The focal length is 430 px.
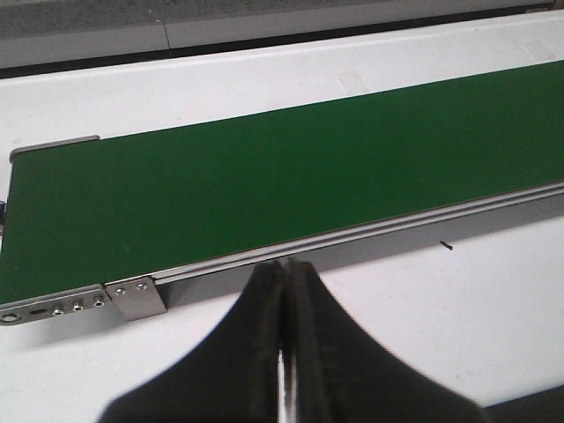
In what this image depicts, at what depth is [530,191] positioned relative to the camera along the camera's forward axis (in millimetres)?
387

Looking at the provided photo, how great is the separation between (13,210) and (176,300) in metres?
0.15

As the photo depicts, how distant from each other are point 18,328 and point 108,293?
0.11 metres

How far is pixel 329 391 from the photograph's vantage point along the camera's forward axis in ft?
0.21

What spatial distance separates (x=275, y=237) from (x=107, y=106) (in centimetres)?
31.3

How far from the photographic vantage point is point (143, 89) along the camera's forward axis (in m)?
0.55

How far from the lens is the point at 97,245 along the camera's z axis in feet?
1.11

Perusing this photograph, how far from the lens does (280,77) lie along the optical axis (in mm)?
574

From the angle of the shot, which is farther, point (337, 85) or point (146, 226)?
point (337, 85)

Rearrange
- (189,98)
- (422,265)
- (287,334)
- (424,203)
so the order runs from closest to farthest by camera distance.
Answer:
(287,334), (424,203), (422,265), (189,98)

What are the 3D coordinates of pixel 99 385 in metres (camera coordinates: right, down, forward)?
(-0.145, 0.153, 0.344)

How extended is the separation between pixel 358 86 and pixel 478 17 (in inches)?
10.21

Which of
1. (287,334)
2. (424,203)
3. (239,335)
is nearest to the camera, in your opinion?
(239,335)

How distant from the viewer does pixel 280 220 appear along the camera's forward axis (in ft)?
1.17

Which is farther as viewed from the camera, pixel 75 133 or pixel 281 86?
pixel 281 86

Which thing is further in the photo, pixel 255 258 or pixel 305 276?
pixel 255 258

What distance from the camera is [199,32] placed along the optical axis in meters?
0.58

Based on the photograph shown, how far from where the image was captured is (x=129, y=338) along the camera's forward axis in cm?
36.7

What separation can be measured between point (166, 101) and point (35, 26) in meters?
0.17

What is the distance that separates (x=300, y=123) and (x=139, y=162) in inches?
6.12

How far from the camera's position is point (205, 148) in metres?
0.40

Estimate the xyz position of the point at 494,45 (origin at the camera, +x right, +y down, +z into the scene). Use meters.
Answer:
(0.305, -0.211, 0.627)

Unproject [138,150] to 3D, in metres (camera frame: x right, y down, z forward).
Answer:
(-0.133, -0.038, 0.400)
